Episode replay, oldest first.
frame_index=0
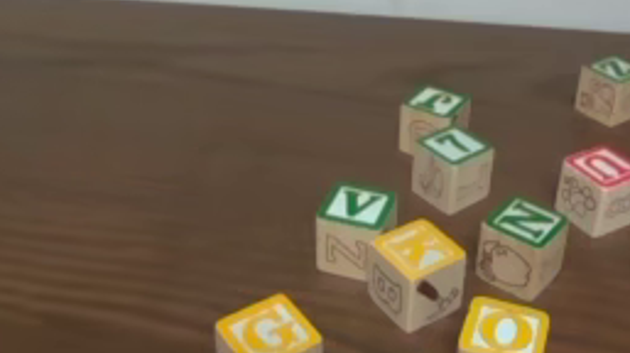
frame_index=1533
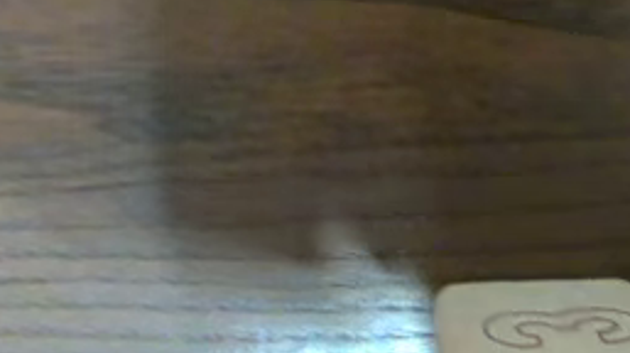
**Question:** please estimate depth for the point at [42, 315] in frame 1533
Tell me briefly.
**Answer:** Approximately 4.8 inches.

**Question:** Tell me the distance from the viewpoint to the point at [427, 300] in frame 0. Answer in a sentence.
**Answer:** The camera is 12.9 inches from the point at [427, 300] in frame 0.

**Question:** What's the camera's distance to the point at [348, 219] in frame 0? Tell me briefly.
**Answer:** Roughly 13.7 inches.

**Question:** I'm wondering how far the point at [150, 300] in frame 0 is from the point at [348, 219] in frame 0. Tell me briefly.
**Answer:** Roughly 3.7 inches in a straight line.

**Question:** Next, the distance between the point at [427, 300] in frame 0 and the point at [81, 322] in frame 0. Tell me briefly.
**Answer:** Roughly 5.7 inches.

